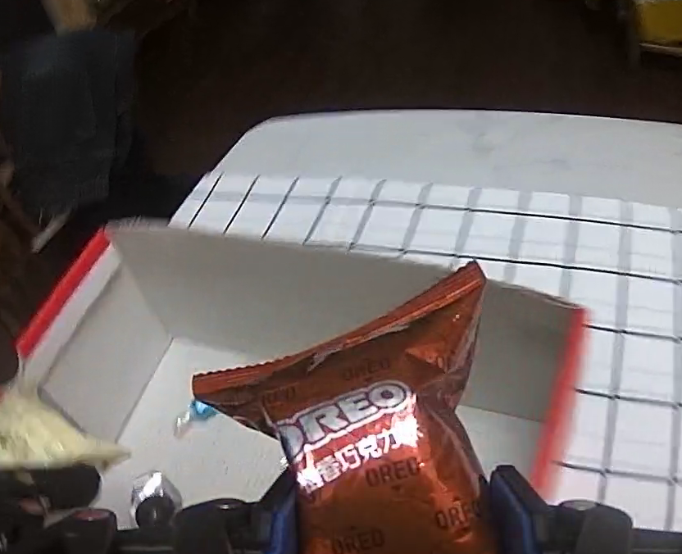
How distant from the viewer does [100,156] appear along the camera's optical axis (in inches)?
43.71

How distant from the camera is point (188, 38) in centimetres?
271.6

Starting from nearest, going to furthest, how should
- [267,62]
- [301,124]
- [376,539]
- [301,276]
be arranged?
[376,539], [301,276], [301,124], [267,62]

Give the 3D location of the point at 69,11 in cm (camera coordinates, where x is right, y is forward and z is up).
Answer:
(-111.4, 214.6, 109.3)

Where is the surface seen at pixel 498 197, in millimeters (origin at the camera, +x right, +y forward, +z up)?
(116, 443, 60)

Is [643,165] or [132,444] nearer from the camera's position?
[132,444]

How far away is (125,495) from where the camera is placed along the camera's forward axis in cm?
34.4

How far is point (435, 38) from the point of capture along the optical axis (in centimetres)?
213.5

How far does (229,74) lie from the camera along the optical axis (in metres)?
2.30

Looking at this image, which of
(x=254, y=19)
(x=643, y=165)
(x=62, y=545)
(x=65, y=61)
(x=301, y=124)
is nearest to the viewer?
(x=62, y=545)

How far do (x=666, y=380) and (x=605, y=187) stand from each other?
0.17 metres

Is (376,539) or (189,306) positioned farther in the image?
(189,306)

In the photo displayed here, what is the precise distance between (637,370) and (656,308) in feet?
0.16

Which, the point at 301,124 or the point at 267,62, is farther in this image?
the point at 267,62

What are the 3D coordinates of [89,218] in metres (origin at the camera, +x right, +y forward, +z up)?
(-0.494, 1.130, 0.122)

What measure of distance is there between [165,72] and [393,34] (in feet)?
3.23

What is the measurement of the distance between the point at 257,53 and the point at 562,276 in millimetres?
2243

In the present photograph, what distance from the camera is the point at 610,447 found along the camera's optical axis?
295 millimetres

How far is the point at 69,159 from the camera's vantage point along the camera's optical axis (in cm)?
108.4

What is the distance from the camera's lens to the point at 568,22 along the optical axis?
2042 mm

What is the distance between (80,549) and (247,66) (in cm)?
241.6

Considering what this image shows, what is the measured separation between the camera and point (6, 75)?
38.88 inches

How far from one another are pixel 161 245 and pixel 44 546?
27.7 cm
